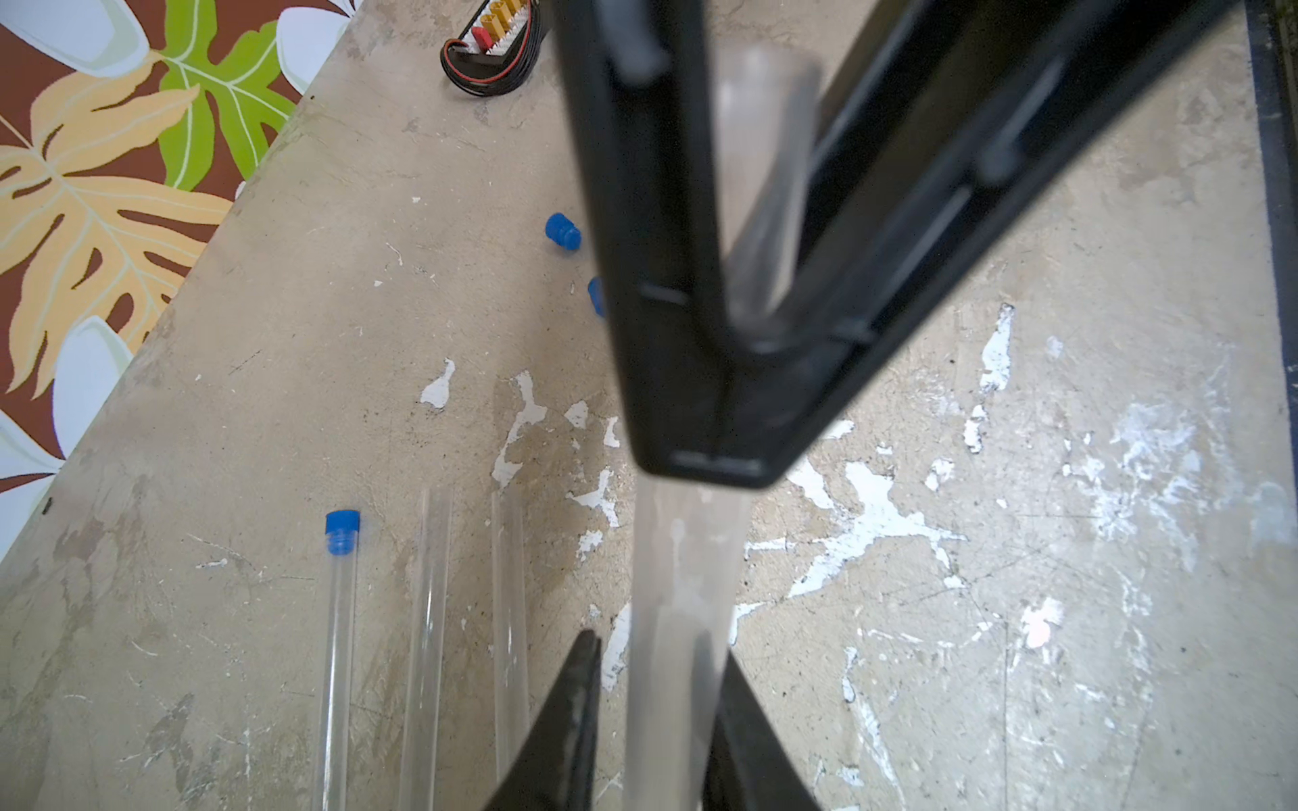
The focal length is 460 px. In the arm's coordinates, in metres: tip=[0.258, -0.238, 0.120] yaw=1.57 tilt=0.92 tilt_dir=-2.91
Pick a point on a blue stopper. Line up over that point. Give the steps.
Blue stopper: at (342, 530)
Spot straight below the gripper: (724, 637)
Offset right in the picture: about -0.202 m
Offset up in the picture: about 0.049 m
Picture right, in the arm's axes = (cos(yaw), sin(yaw)) = (cos(1.57), sin(1.57)) = (0.001, 1.000)
Picture up, in the arm's axes = (-sin(yaw), cos(yaw)) = (-1.000, 0.001)
Move = offset right * picture right + offset up * picture up = -0.202 * (0.001, 1.000) + 0.049 * (-1.000, 0.001) = (-0.049, -0.202) m
New position = tip + move = (0.258, -0.238) + (-0.049, -0.202) = (0.209, -0.440) m
Distance to move = sqrt((-0.049)^2 + (-0.202)^2) = 0.208 m
Lined up already (within 0.02 m)? 0.208 >= 0.02, so no
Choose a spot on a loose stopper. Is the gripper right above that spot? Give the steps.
Loose stopper: at (562, 232)
Spot straight below the gripper: (724, 637)
Offset right in the picture: about -0.080 m
Offset up in the picture: about 0.210 m
Picture right, in the arm's axes = (cos(yaw), sin(yaw)) = (cos(1.57), sin(1.57)) = (0.001, 1.000)
Picture up, in the arm's axes = (-sin(yaw), cos(yaw)) = (-1.000, 0.001)
Move = offset right * picture right + offset up * picture up = -0.080 * (0.001, 1.000) + 0.210 * (-1.000, 0.001) = (-0.210, -0.080) m
New position = tip + move = (0.258, -0.238) + (-0.210, -0.080) = (0.048, -0.318) m
Distance to move = sqrt((-0.210)^2 + (-0.080)^2) = 0.225 m
Lined up (within 0.02 m)? 0.225 >= 0.02, so no
